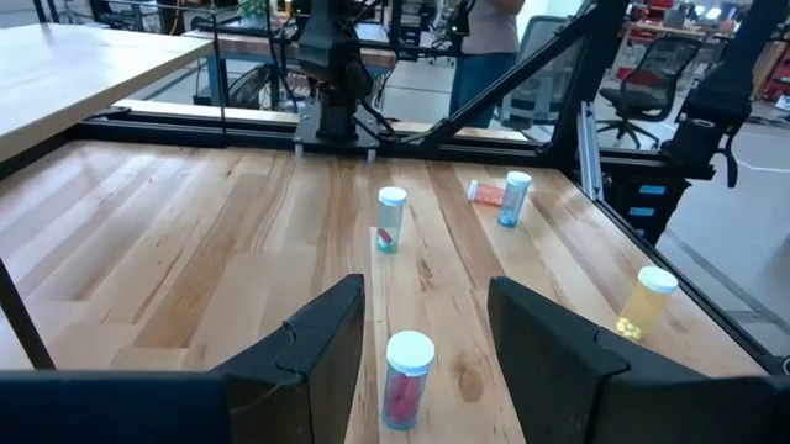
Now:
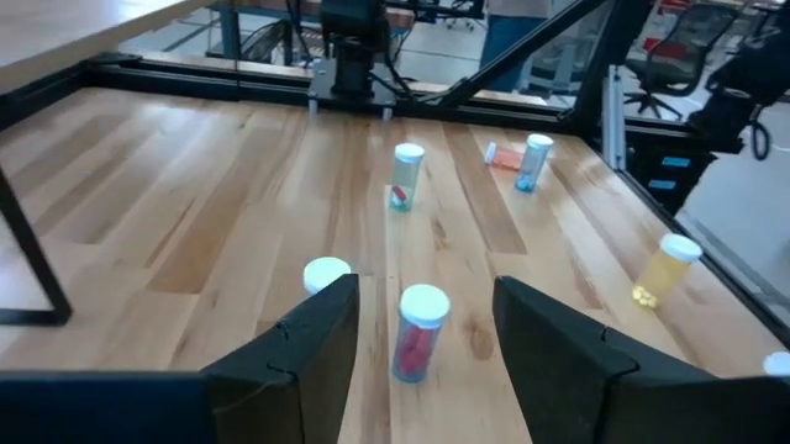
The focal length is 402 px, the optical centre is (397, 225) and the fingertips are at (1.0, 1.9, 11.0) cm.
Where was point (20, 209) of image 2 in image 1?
[5, 268]
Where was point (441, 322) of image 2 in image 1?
[427, 368]
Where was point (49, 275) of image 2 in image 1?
[34, 334]
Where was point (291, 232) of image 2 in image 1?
[279, 279]
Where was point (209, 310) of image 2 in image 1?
[197, 364]
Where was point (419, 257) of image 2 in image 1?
[405, 299]
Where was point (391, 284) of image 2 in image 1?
[380, 328]
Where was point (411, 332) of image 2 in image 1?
[398, 380]
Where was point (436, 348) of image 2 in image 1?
[424, 394]
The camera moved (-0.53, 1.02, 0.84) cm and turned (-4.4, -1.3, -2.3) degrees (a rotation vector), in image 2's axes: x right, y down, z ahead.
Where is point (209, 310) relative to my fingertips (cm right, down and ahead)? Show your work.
Same point in image 1: (197, 364)
Lens distortion: small, but the parallax is too slight for a reliable depth
Depth ≈ 26.9 cm
Right of the camera = (x - centre x) * depth / focal length = (209 - 397) * 26.9 / 402 = -12.6 cm
Down from the camera = (y - centre y) * depth / focal length = (310 - 225) * 26.9 / 402 = 5.7 cm
From the fingertips = (right, down, depth) - fingertips = (-12.6, 5.7, 26.9) - (1.0, 1.9, 11.0) = (-13.6, 3.8, 15.9) cm
If I closed now, would that point be between the fingertips? no
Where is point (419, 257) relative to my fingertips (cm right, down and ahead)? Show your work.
Same point in image 1: (405, 299)
Lens distortion: small, but the parallax is too slight for a reliable depth
Depth ≈ 34.2 cm
Right of the camera = (x - centre x) * depth / focal length = (419 - 397) * 34.2 / 402 = 1.9 cm
Down from the camera = (y - centre y) * depth / focal length = (257 - 225) * 34.2 / 402 = 2.7 cm
From the fingertips = (right, down, depth) - fingertips = (1.9, 2.7, 34.2) - (1.0, 1.9, 11.0) = (0.9, 0.8, 23.2) cm
If I closed now, would that point be between the fingertips? no
